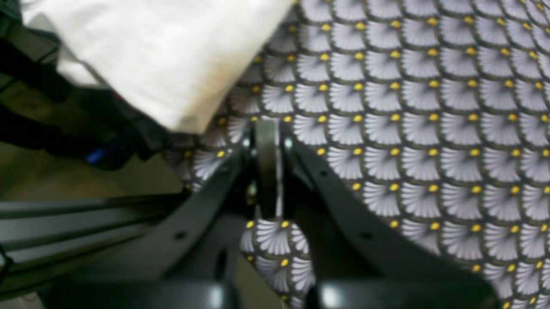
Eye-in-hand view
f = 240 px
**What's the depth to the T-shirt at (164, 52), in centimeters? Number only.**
15.7

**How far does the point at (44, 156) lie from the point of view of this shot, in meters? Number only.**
1.072

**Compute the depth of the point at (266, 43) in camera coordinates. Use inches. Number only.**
7.9

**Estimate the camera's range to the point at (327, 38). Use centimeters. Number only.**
19.7

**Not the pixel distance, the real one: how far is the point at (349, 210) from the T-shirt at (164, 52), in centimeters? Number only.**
15.6

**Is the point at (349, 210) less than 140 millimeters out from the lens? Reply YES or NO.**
YES.

